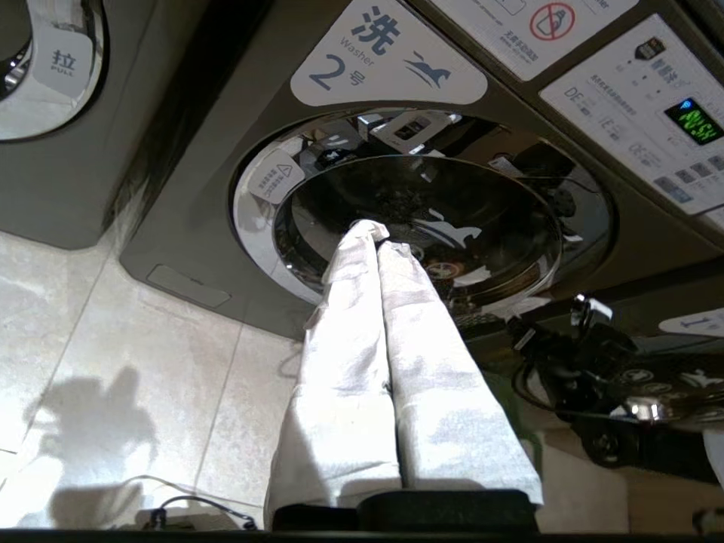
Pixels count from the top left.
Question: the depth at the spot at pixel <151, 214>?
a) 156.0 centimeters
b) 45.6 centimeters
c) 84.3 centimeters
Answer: c

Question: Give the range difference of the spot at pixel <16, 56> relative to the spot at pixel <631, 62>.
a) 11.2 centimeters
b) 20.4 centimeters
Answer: a

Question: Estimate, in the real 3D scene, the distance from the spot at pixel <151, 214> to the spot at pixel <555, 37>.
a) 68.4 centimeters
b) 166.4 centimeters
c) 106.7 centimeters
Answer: a

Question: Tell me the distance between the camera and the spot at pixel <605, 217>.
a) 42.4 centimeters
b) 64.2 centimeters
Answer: b

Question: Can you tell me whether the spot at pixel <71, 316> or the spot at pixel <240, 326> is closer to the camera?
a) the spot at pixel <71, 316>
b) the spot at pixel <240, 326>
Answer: a

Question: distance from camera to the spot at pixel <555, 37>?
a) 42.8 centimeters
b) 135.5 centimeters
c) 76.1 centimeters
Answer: a

